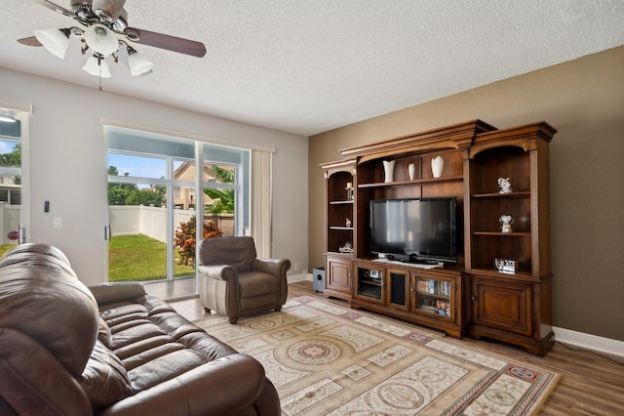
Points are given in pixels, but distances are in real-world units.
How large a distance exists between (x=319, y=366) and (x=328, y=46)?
2778 millimetres

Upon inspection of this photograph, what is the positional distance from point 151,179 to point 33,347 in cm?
414

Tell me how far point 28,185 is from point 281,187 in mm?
3406

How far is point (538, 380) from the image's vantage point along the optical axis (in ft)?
7.78

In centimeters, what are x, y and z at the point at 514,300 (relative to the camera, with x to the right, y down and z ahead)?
(188, 86, 294)

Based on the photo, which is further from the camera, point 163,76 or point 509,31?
point 163,76

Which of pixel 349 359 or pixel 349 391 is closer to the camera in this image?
pixel 349 391

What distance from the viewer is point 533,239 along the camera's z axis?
287 centimetres

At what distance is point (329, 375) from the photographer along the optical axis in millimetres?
2445

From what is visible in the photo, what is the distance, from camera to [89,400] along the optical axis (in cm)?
101

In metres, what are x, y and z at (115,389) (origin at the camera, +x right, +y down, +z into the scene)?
(-0.73, 0.67, 1.17)

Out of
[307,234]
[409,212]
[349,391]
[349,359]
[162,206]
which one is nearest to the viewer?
[349,391]

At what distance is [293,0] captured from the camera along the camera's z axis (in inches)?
89.5

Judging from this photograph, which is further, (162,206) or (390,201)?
(162,206)

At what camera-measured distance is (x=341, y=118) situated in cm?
502

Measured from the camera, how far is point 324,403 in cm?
209

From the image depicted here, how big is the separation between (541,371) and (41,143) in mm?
5370

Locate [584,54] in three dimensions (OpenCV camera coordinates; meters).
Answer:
(2.57, -1.45, 2.97)

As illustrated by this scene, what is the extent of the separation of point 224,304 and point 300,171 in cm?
315

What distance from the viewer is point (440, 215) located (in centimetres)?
357

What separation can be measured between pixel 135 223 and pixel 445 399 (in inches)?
180

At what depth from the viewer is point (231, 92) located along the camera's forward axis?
3.94 m

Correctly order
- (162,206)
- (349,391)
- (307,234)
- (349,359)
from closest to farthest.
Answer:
(349,391), (349,359), (162,206), (307,234)
